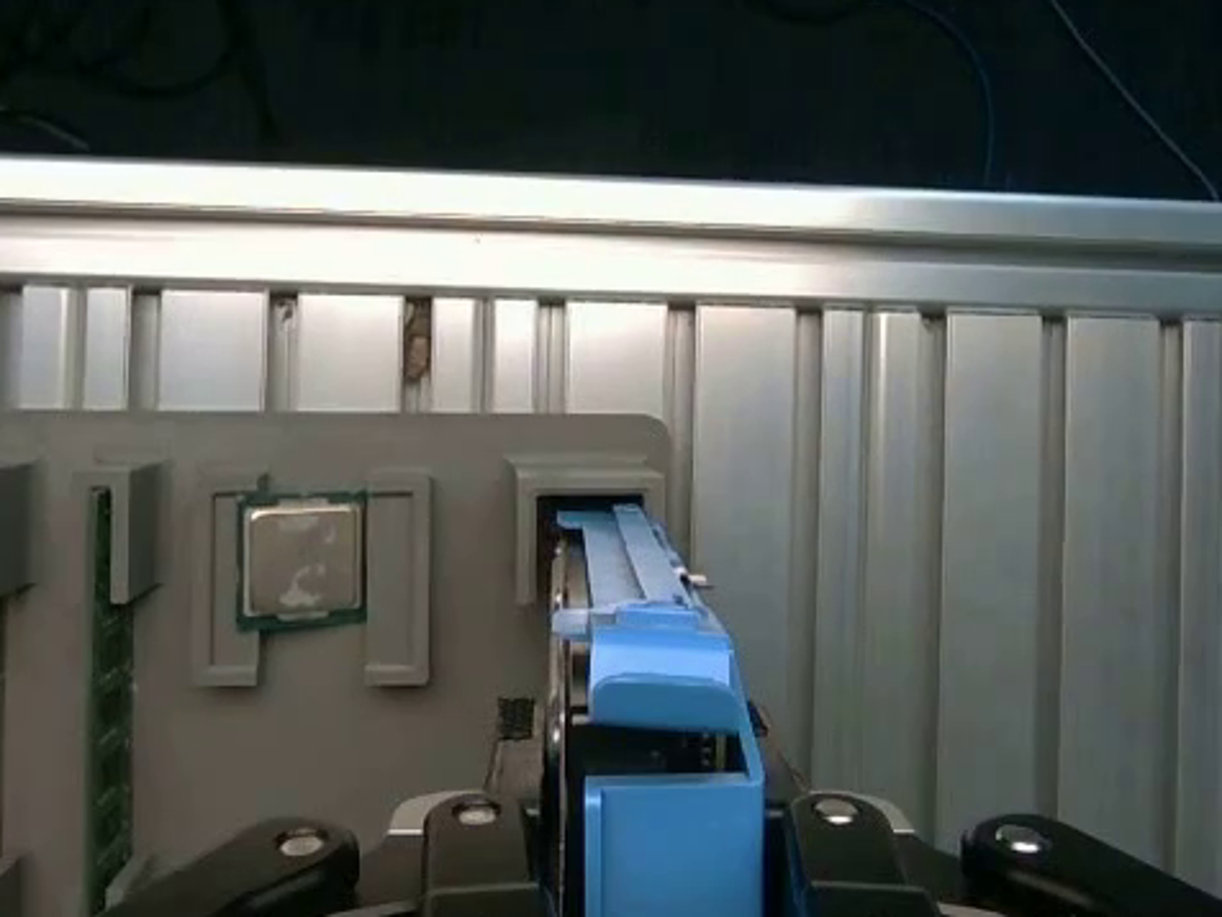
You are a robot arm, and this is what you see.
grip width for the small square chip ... 33 millimetres
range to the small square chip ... 287 millimetres
